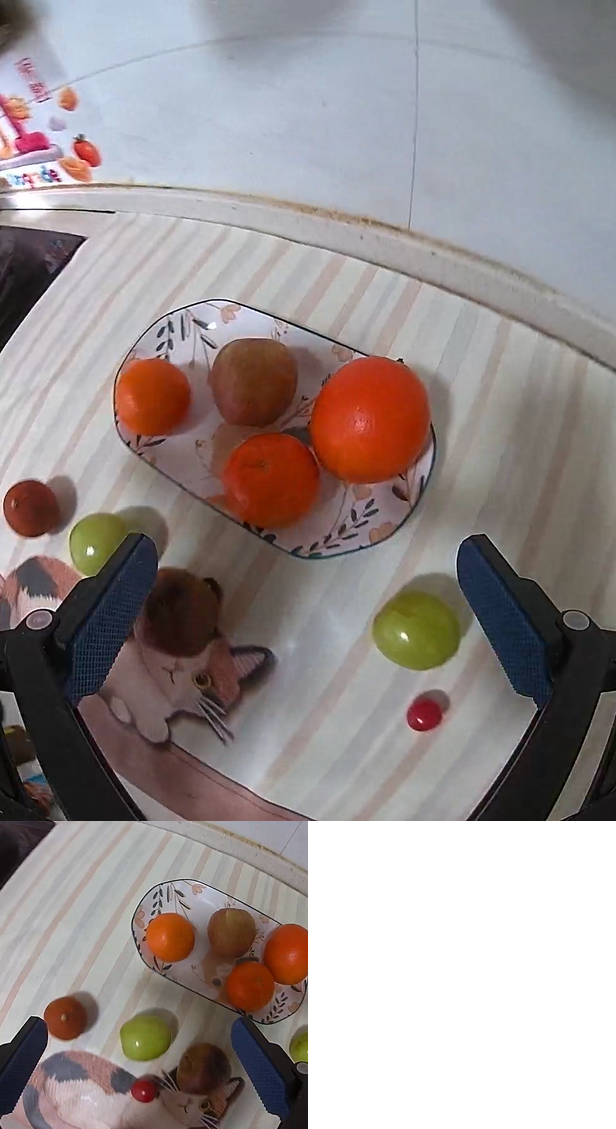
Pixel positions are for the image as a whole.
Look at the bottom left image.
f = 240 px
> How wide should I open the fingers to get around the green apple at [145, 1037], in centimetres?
5.9
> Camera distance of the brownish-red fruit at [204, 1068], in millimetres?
223
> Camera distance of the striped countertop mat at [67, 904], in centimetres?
36.2
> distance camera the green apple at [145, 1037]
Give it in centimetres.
24.8
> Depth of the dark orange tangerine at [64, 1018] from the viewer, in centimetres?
24.9
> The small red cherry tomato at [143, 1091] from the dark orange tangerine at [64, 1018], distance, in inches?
5.0
